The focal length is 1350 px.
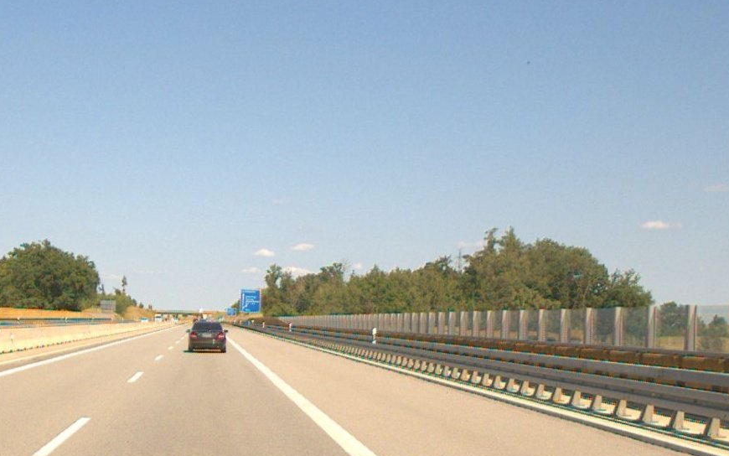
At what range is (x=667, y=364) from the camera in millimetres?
23634

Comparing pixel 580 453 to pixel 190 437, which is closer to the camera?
pixel 580 453

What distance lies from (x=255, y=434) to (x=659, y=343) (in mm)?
9558

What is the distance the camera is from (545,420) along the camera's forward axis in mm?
20784

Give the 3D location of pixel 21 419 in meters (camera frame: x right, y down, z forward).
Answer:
(-5.15, 2.74, 19.90)

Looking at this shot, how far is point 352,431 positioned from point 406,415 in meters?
3.26

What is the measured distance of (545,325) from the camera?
1290 inches

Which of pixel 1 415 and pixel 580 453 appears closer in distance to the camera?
pixel 580 453

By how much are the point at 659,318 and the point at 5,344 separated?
30132 millimetres

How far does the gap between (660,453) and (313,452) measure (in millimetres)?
4043

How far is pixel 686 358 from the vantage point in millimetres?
22796

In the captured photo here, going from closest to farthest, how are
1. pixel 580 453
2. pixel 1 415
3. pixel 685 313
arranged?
pixel 580 453
pixel 1 415
pixel 685 313

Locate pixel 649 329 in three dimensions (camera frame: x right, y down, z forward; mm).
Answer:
(5088, 1743, 24795)

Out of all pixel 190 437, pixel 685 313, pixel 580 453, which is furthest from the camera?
pixel 685 313

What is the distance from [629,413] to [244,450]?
316 inches

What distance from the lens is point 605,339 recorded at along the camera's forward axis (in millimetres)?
26838

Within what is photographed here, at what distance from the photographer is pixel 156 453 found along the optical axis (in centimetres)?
1526

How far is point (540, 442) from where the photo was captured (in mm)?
17413

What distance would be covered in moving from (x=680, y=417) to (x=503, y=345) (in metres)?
16.7

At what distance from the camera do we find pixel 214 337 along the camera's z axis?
2334 inches

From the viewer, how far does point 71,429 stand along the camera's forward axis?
1840 cm

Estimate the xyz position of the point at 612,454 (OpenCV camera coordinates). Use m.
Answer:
(2.87, 2.52, 15.93)
